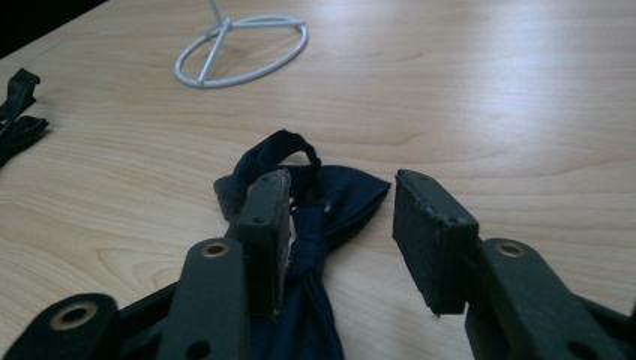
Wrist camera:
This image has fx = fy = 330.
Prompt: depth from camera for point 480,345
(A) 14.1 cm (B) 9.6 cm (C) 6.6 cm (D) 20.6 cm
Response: C

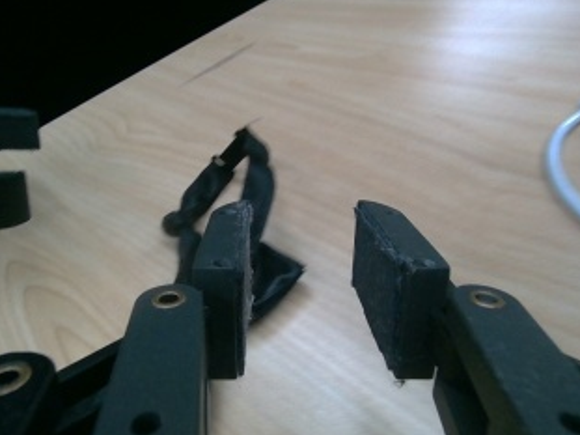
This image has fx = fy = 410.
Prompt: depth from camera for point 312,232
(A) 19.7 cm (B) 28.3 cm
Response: A

